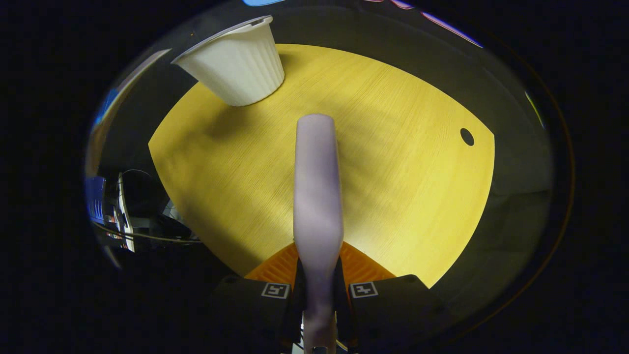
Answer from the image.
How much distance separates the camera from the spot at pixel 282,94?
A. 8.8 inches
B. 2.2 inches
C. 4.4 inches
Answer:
A
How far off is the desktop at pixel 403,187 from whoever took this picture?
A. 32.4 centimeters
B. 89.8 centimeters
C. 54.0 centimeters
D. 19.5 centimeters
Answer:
D
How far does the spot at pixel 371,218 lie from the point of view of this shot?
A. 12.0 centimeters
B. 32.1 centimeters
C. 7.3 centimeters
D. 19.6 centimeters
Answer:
D
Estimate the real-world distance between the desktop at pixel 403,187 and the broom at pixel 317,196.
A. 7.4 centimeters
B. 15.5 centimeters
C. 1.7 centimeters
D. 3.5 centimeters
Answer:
B
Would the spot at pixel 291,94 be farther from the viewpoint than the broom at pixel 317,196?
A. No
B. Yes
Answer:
B
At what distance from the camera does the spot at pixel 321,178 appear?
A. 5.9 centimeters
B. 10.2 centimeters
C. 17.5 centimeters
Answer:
B
